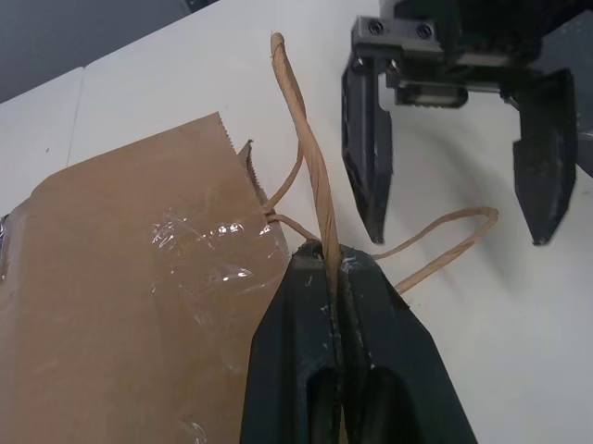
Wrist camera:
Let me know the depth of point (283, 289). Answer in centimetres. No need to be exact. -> It's about 7 cm away.
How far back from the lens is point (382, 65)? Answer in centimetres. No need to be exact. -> Around 14 cm.
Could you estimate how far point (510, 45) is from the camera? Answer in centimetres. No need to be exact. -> I'd say 13 cm.
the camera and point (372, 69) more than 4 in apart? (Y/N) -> Y
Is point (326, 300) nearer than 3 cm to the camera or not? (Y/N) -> N
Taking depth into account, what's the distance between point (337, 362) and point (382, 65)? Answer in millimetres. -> The distance is about 117 mm.
